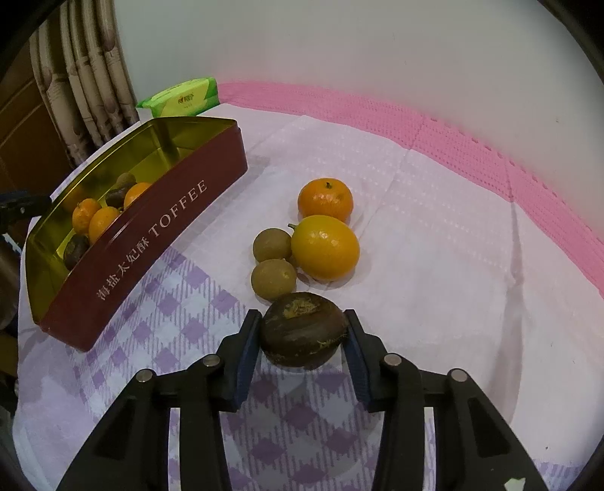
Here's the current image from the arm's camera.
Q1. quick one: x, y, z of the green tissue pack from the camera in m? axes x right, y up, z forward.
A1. (-0.190, 0.262, 0.287)

